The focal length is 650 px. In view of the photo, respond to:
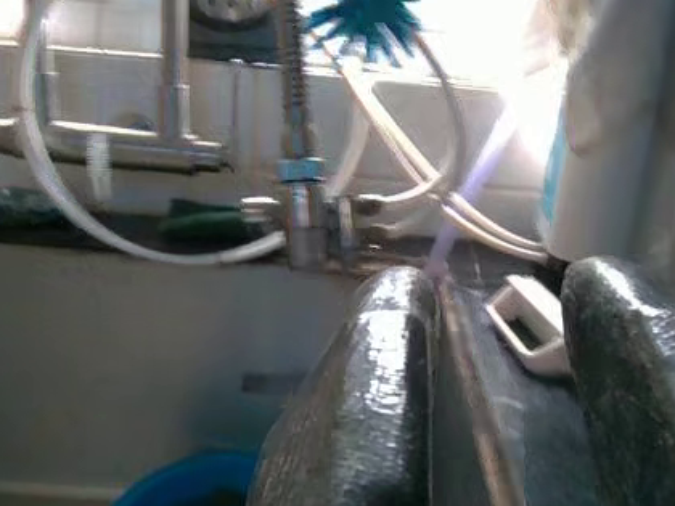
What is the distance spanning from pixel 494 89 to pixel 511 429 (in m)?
0.293

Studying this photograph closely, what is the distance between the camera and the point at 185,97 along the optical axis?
0.468 m

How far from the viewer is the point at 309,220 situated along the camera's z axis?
1.036 feet

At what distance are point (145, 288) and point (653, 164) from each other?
0.354m

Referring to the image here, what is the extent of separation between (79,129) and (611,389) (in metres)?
0.467

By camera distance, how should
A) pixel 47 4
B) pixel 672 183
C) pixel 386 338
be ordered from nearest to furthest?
pixel 386 338, pixel 672 183, pixel 47 4

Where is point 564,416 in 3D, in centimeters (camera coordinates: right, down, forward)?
(9.9, 7.1, 26.9)

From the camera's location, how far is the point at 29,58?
0.455m

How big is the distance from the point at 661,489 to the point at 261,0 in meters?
0.482

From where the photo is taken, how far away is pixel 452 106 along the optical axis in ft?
1.130

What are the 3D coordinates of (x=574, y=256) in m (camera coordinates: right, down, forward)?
(0.146, 0.001, 0.385)

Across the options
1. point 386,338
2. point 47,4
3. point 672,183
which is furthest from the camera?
point 47,4

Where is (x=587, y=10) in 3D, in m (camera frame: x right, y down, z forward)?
(0.145, -0.142, 0.362)

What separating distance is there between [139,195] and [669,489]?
493 mm

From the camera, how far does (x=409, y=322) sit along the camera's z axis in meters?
0.075

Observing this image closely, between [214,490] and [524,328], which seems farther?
[214,490]

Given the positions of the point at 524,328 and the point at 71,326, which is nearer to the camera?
the point at 524,328

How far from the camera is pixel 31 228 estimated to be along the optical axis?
1.598ft

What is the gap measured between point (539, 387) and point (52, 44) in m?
0.438

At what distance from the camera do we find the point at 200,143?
1.551ft

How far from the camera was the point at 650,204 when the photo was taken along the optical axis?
1.063ft

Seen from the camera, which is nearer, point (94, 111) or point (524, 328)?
point (524, 328)

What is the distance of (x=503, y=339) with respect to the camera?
1.113 feet
